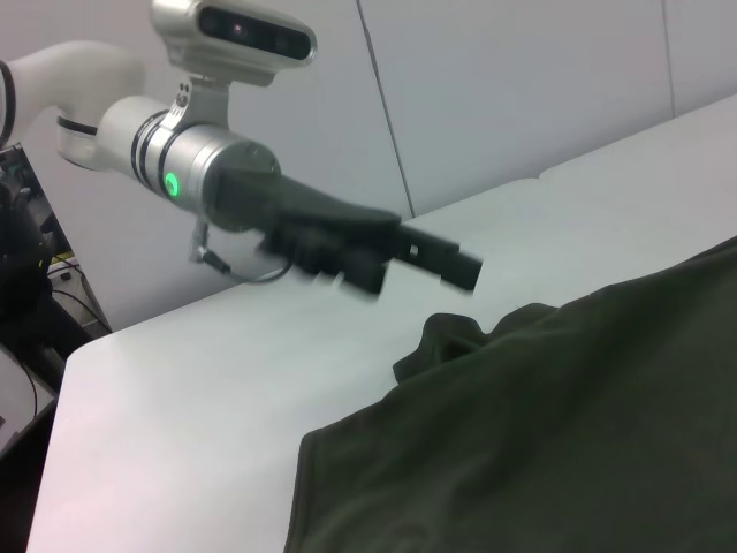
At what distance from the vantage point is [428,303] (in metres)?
0.65

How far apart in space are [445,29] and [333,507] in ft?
1.96

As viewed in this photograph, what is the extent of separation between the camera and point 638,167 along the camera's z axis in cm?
81.4

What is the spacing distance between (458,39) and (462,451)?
1.845ft

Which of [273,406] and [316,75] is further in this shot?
[316,75]

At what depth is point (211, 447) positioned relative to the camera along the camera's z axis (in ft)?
1.77

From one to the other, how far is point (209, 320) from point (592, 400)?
0.45m

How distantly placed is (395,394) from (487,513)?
120 mm

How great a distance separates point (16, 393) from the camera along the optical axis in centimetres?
147.9

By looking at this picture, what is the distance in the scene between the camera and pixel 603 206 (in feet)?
2.43

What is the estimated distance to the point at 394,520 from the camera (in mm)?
404

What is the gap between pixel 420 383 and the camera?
482 mm

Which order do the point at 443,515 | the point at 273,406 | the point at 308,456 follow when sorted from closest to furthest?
the point at 443,515, the point at 308,456, the point at 273,406

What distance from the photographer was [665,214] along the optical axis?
0.68 meters

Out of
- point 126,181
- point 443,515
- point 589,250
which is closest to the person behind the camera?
point 443,515

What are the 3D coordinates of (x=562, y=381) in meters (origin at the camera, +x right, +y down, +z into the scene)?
(0.125, 0.069, 0.466)

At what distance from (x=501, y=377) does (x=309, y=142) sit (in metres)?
0.45

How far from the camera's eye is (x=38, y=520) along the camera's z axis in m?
0.51

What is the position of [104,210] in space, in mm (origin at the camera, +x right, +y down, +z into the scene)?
(-306, -78, 794)

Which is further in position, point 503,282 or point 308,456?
point 503,282

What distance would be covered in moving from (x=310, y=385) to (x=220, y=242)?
323mm

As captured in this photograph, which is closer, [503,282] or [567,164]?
[503,282]

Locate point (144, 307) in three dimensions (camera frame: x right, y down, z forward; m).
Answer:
(-0.279, 0.034, 0.848)
